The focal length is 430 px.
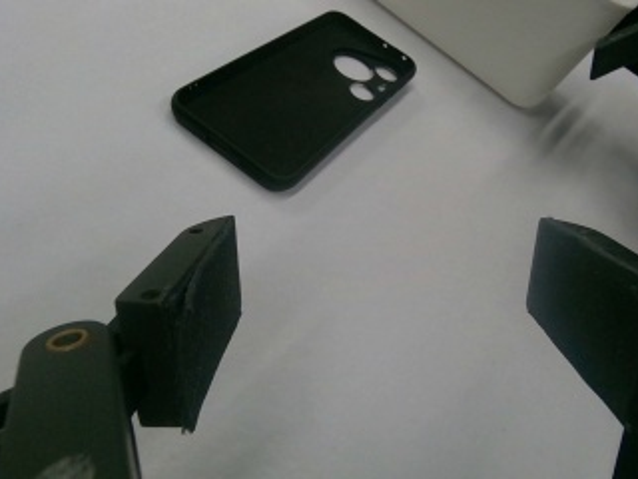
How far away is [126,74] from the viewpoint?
23.2 centimetres

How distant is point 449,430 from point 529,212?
158 millimetres

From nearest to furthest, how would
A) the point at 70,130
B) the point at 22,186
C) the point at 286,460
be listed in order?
the point at 286,460, the point at 22,186, the point at 70,130

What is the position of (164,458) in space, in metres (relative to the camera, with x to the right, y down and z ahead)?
(-0.050, 0.071, 0.143)

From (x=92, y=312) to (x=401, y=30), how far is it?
0.311 meters

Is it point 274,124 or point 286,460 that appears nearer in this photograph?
point 286,460

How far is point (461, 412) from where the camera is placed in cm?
18.3

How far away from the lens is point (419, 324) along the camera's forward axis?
0.201 metres

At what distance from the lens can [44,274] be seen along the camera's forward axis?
0.164 m

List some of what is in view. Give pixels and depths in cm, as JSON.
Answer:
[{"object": "case", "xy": [292, 94], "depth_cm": 26.0}, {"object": "bin", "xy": [505, 38], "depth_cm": 31.0}]

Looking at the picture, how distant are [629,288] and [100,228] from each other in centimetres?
17.9

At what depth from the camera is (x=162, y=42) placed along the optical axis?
0.255m

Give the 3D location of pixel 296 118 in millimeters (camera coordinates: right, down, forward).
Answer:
(-13, -69, 249)

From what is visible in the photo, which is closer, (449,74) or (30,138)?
(30,138)

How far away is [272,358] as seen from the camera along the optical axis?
17.2 centimetres

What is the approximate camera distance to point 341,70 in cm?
29.2

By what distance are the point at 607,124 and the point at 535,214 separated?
0.581ft

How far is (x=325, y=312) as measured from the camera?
190mm
